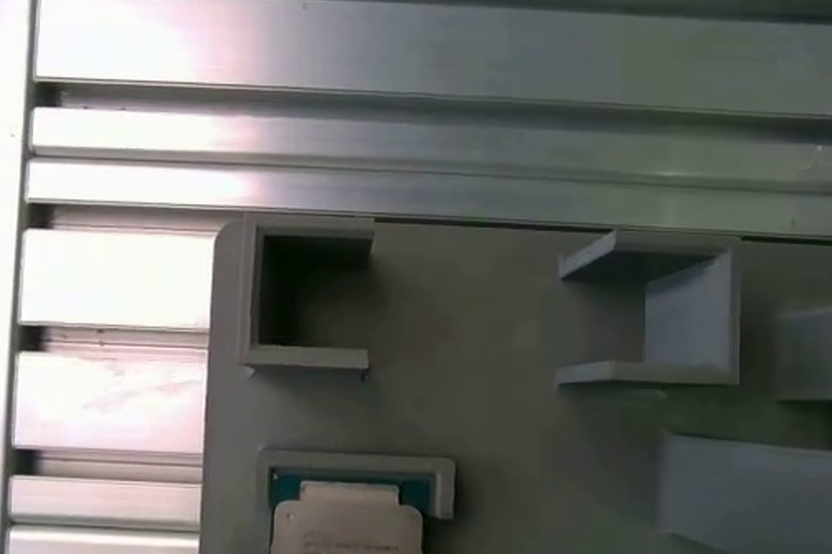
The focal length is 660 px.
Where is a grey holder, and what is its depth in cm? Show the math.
Location: (685, 274)
Edges: (647, 233), (647, 384)
Apparent size = 384 - 233 = 151 px
Physical size ≈ 3.9 cm
Distance from the camera = focal length · physical size / apparent size = 660 · 3.9 / 151 = 17.0 cm
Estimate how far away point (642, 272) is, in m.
0.187
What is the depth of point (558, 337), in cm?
20.1
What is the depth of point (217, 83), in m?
0.210
